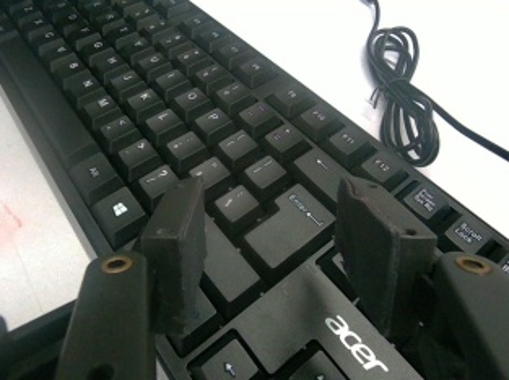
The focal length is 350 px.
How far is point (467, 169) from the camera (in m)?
0.179
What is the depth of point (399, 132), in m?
0.187
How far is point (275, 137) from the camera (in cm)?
16.0
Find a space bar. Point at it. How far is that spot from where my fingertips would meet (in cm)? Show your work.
Where the fingertips would meet: pixel (268, 205), depth ≈ 11.2 cm
Space bar: pixel (73, 145), depth ≈ 16.1 cm
Forward = object depth − fingertip depth = 16.1 − 11.2 = 4.9 cm
Right of the fingertips ≈ -8.5 cm
Down from the fingertips ≈ -2.4 cm
Straight-line distance = √(forward² + right² + down²) = √(4.9² + (-8.5)² + (-2.4)²) = 10.1 cm
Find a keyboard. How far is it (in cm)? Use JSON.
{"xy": [153, 103], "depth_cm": 17.4}
